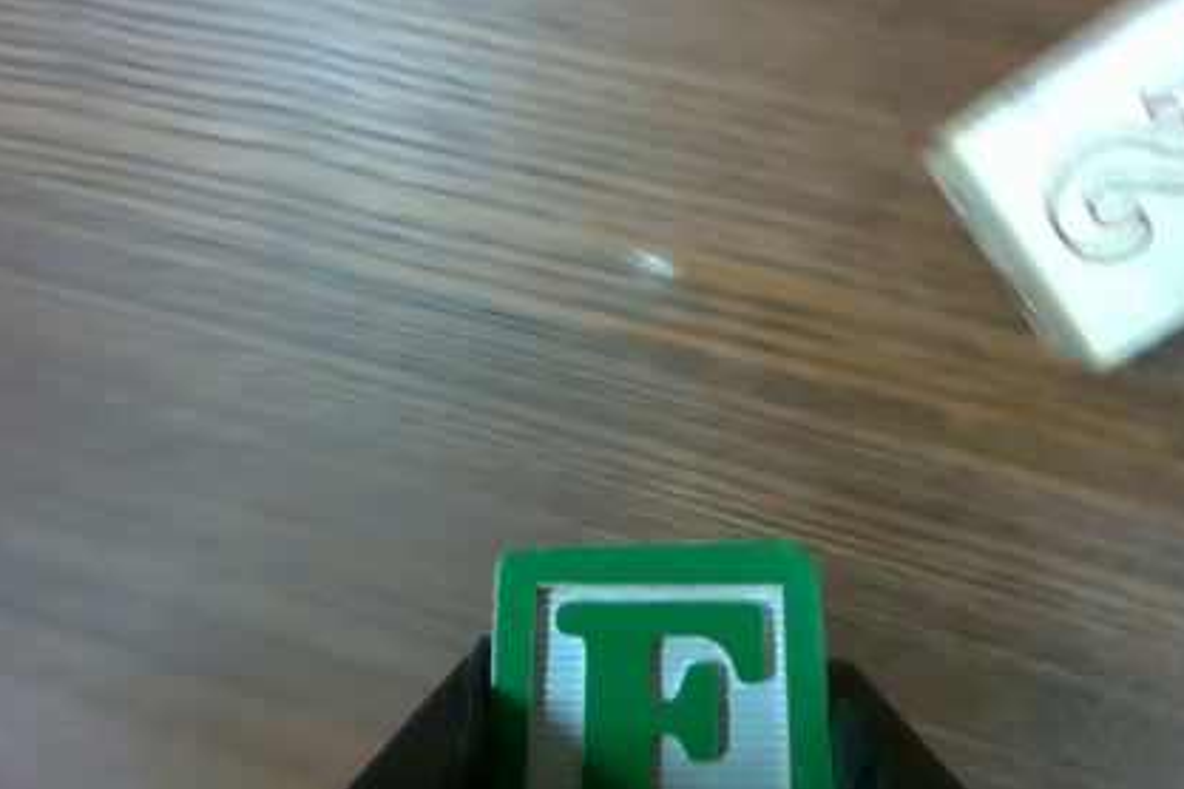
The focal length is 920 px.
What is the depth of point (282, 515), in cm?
15.5
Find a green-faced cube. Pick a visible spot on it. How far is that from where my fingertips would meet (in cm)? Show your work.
Where the fingertips would meet: at (662, 705), depth ≈ 9.5 cm
Green-faced cube: at (662, 727), depth ≈ 8.4 cm
Ahead = object depth − fingertip depth = 8.4 − 9.5 = -1.1 cm
Right of the fingertips ≈ 0.0 cm
Down from the fingertips ≈ -0.2 cm
Straight-line distance = √(ahead² + right² + down²) = √((-1.1)² + 0.0² + (-0.2)²) = 1.1 cm
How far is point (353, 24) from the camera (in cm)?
14.1
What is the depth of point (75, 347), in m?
0.16
